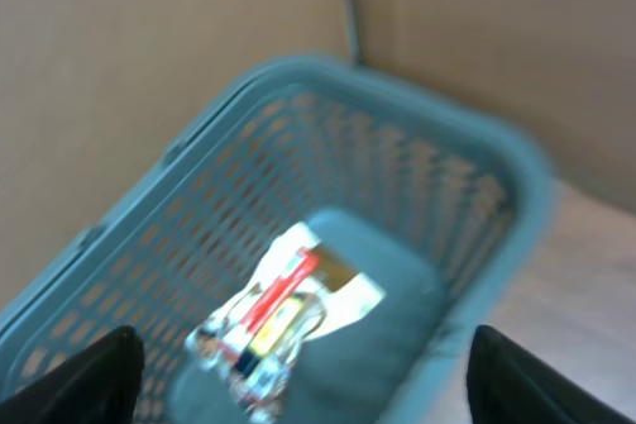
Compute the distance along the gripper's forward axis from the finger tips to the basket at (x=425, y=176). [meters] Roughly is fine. 0.31
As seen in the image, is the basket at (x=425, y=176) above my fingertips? yes
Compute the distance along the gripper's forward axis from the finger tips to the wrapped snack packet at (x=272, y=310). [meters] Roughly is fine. 0.32
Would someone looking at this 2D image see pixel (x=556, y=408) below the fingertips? yes
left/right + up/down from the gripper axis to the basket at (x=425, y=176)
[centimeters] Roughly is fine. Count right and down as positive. (+12, +8)
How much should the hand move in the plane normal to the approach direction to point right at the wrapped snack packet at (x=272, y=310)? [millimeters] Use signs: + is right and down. (-34, +267)
